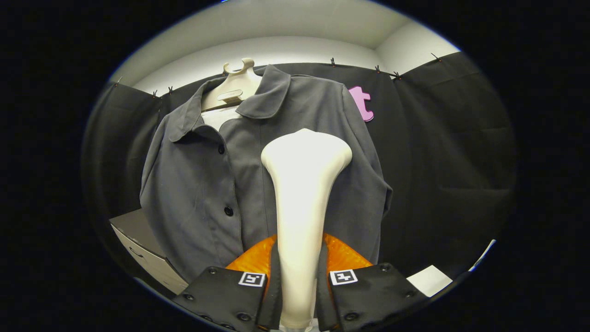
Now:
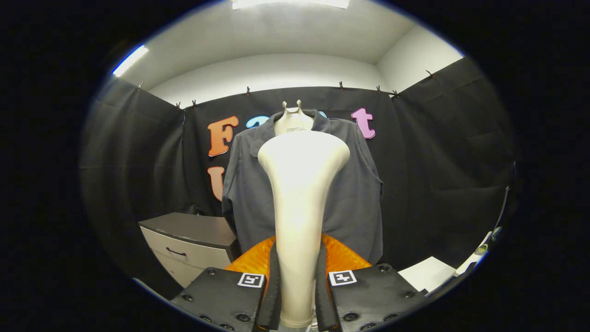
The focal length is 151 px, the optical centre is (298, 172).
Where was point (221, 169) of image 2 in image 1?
hidden
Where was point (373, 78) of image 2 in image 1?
[372, 60]
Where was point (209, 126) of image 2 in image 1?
hidden
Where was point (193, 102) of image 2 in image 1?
[170, 89]
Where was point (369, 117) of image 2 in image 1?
[366, 96]
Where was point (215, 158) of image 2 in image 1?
hidden
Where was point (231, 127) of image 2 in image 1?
hidden
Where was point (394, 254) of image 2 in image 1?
[390, 258]
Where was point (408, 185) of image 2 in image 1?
[410, 180]
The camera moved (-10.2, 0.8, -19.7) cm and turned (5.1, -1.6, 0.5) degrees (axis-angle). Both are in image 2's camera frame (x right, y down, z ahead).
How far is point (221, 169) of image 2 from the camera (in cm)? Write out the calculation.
In image 1: hidden, so can't triangulate
Depth by eye ≈ 109.3 cm
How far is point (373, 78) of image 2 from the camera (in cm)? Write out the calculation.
In image 1: (372, 60)
Lens distortion: too large to triangulate
Depth by eye ≈ 127.7 cm
